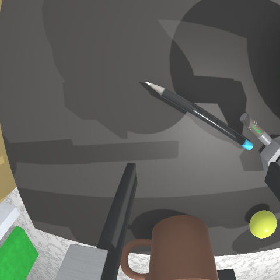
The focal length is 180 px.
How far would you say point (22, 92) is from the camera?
0.592 feet

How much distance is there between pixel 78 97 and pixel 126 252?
0.188 m

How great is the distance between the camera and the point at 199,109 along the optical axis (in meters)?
0.154

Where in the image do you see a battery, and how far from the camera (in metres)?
[255, 129], 0.148 metres

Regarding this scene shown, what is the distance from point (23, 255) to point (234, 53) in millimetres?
2315

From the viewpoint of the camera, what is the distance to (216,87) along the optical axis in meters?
0.150

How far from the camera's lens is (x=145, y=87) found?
0.527 feet

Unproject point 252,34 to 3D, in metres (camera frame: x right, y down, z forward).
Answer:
(0.103, -0.101, 0.124)

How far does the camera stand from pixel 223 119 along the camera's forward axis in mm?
160

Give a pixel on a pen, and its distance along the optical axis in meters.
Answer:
(202, 115), 0.154 meters

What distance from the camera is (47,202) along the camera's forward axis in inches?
9.55

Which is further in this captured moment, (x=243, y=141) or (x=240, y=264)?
(x=240, y=264)

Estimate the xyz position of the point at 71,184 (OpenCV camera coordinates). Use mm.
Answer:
(-90, 57, 218)

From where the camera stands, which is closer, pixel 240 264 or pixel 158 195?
pixel 158 195

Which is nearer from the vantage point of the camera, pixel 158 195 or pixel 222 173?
pixel 222 173

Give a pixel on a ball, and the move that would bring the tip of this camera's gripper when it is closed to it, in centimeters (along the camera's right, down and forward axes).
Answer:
(262, 224), offset (10.2, 8.3, 4.5)

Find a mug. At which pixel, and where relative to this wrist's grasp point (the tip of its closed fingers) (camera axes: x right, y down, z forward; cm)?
[176, 251], offset (-1.4, 9.5, 4.0)

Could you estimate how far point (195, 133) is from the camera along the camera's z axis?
17.0cm

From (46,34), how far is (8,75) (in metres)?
0.076

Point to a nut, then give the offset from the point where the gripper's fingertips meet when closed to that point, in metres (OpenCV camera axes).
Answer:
(276, 150), offset (0.089, -0.014, 0.020)

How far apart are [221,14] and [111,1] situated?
0.104m

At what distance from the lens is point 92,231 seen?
0.251 meters
